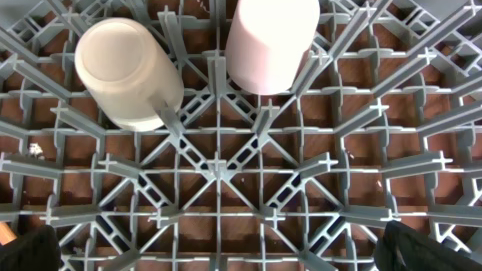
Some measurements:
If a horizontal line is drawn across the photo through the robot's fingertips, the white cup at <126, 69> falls above it.
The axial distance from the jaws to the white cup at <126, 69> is 14.4 cm.
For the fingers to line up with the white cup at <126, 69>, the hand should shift 5.9 cm to the left.
